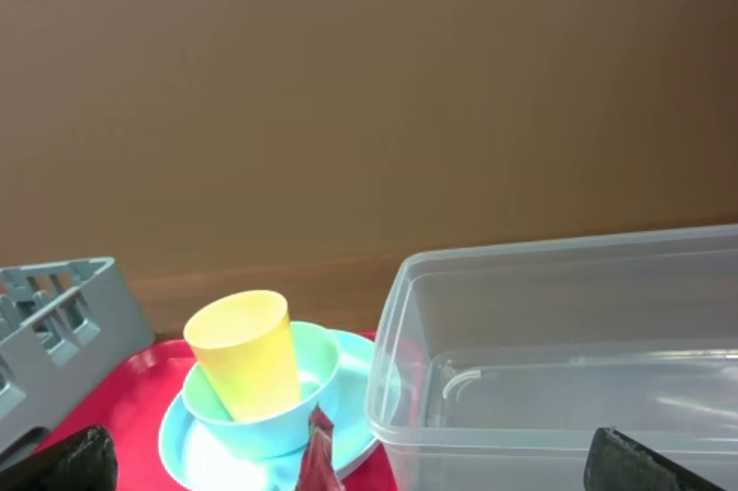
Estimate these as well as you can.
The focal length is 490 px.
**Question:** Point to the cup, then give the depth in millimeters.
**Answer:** (242, 355), 321 mm

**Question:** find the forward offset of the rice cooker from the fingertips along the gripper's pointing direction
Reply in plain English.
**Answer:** I can't find the rice cooker in this picture.

